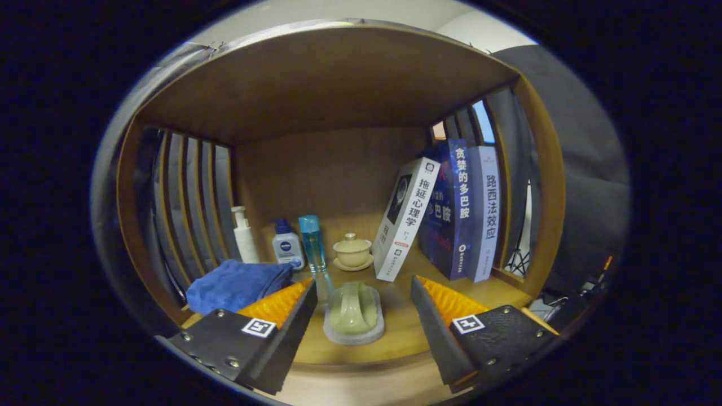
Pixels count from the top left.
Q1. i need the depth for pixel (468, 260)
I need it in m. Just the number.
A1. 0.270

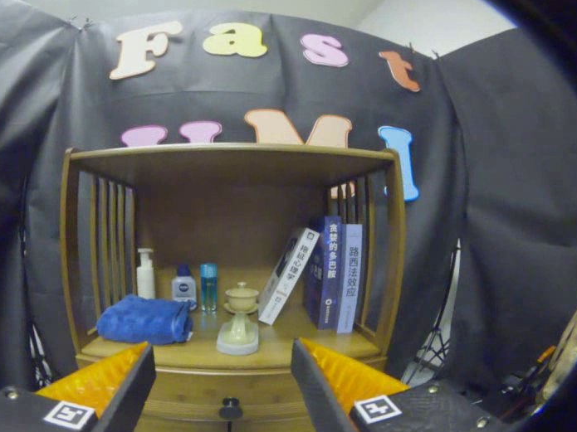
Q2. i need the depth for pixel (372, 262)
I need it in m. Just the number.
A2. 0.529

